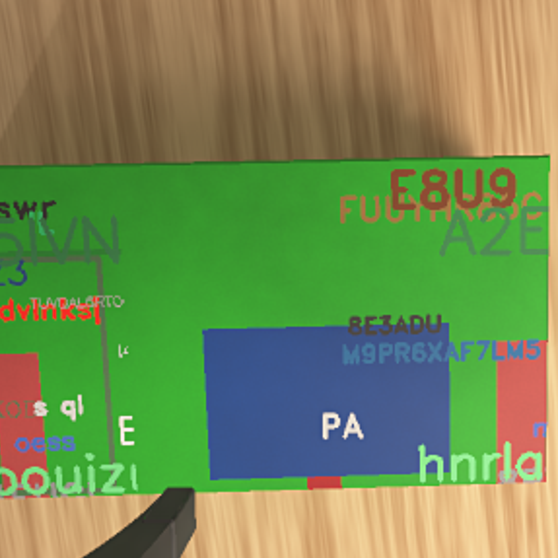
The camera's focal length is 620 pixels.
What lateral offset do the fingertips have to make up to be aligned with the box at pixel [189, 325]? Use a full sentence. For the fingers to line up with the box at pixel [189, 325], the hand should shift 2.2 inches to the left.
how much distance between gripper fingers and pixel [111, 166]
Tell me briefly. The separation between the fingertips and pixel [111, 166] measures 4.4 inches.
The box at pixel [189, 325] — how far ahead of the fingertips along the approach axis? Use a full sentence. Counting only the direction the gripper points, the box at pixel [189, 325] is ahead of the jaw tips by 1.7 inches.
